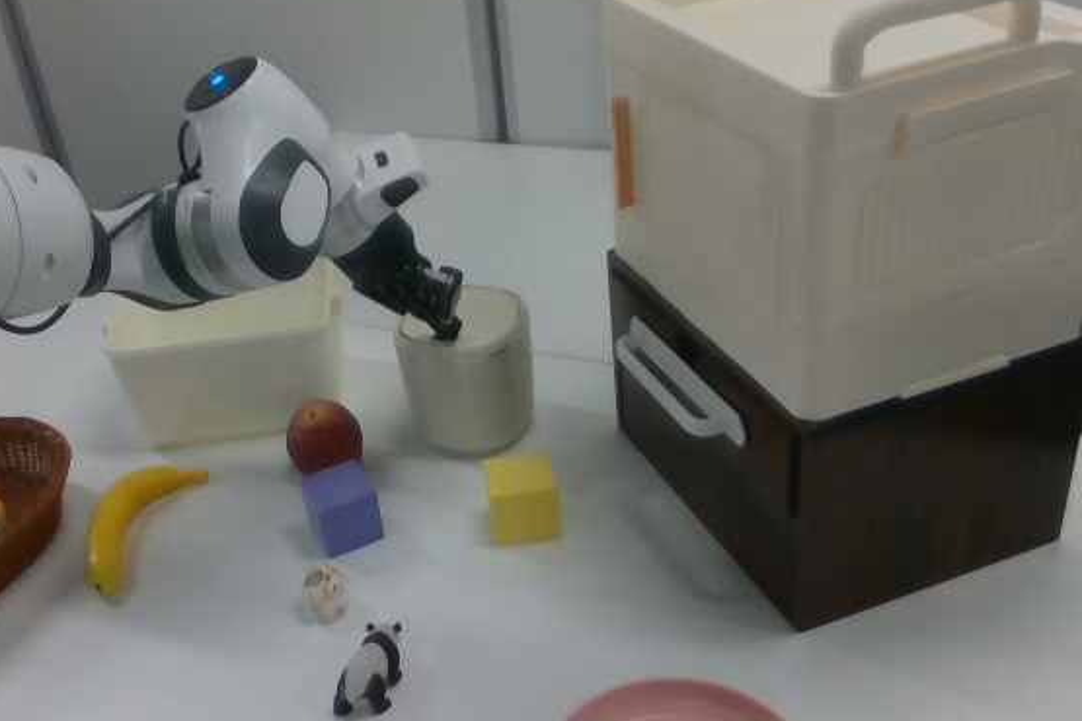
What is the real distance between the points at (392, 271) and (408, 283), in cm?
3.6
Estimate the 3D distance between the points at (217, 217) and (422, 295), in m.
0.262
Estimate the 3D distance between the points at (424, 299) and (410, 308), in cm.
2.7
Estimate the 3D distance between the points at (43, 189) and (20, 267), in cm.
5.0
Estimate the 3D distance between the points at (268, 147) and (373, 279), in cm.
18.5
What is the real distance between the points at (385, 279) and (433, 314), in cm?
8.5
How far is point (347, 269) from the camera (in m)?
1.054
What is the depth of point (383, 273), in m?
1.055
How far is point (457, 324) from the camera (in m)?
1.159
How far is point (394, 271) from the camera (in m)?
1.058
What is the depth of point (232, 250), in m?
0.892
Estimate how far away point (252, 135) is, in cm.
90.5
